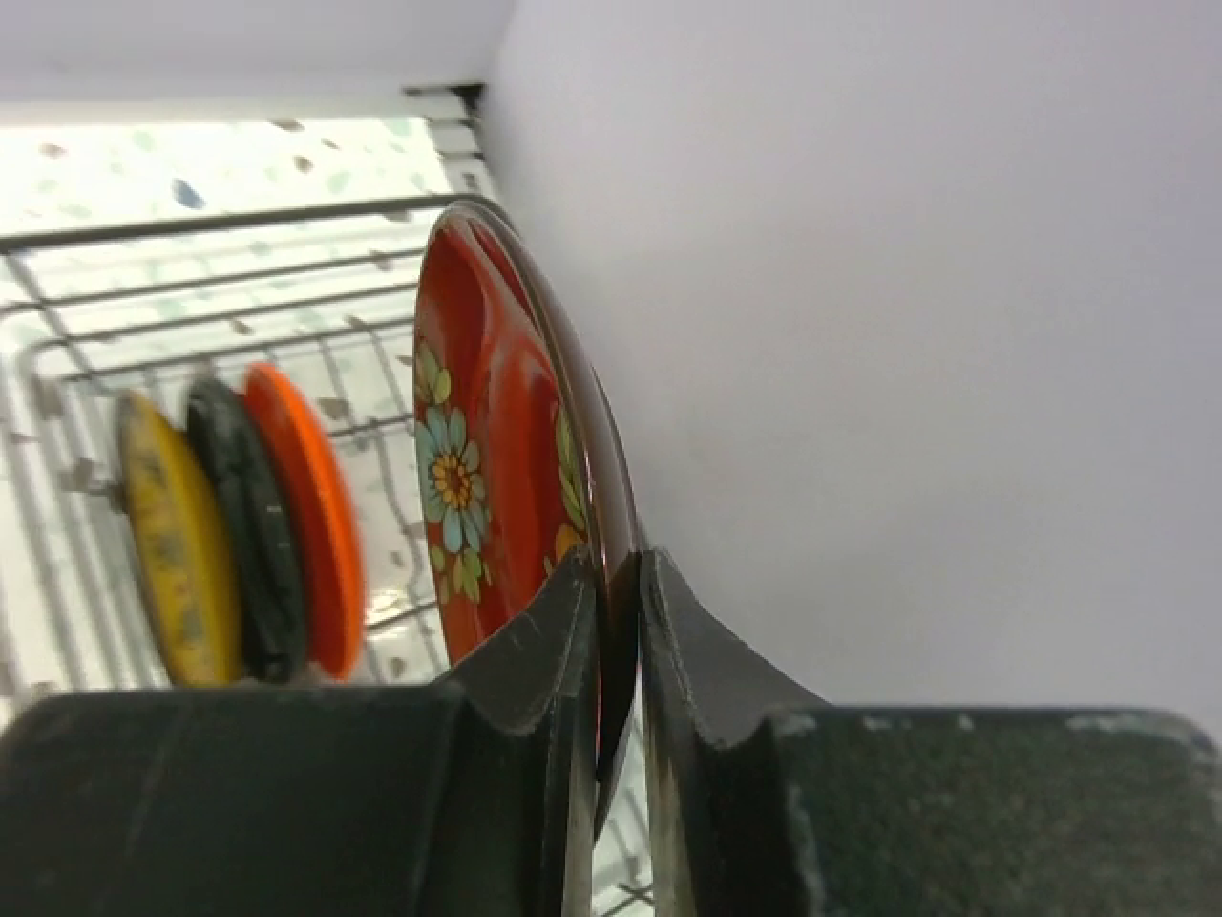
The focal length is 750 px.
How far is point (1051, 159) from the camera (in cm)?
25.9
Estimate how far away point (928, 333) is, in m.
0.315
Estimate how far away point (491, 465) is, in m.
0.197
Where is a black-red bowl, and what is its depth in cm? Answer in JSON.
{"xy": [487, 459], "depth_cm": 19.9}
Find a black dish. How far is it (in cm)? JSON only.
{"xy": [245, 535], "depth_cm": 28.7}
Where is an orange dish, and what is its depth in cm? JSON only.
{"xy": [310, 516], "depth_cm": 29.2}
